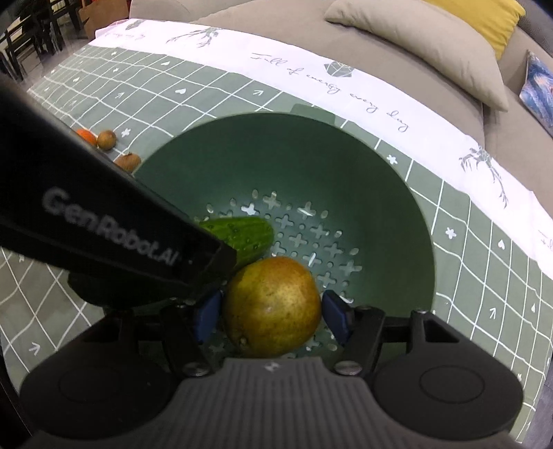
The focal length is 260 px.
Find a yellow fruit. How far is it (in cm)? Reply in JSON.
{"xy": [271, 306], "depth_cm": 11.5}
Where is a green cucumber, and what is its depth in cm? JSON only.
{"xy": [250, 236], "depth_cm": 16.5}
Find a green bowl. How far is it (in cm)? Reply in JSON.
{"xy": [340, 212], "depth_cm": 20.9}
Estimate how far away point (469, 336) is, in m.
0.187
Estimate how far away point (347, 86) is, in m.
0.329
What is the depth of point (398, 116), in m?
0.309
